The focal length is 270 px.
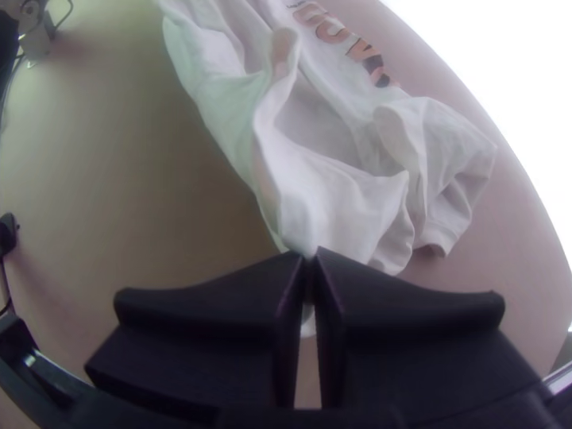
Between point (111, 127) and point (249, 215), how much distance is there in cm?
19.3

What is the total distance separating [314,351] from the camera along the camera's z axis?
22.4 cm

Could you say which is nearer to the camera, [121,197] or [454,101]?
[121,197]

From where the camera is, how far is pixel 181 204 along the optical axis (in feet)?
0.81

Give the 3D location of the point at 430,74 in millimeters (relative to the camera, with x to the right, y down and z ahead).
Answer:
(241, -231, 366)

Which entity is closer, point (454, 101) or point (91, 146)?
point (91, 146)

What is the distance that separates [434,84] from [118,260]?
1.610 ft

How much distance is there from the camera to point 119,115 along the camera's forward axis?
0.26 meters

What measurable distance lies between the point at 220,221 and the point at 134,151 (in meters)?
0.12

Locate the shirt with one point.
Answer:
[334,199]

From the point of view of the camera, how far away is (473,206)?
29.9 cm

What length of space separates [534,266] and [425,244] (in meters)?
0.26

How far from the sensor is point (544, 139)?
409 mm

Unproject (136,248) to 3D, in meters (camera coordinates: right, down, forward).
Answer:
(-0.140, 0.035, 0.227)

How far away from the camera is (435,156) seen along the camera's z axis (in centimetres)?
24.0

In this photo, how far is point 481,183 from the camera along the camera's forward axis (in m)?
0.27

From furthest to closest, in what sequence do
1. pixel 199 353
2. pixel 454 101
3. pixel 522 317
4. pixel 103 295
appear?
pixel 454 101 > pixel 522 317 > pixel 103 295 > pixel 199 353

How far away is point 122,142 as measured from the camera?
0.25m
